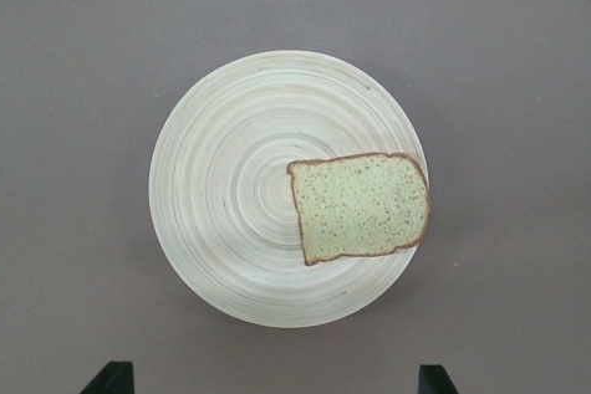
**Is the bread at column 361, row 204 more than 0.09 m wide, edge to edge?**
Yes.

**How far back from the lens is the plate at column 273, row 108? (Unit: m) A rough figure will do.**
Roughly 0.52 m from the viewpoint.

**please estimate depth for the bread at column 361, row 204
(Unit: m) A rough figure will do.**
Looks like 0.51 m.

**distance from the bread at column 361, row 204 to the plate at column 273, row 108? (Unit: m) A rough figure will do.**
I'd say 0.14 m.

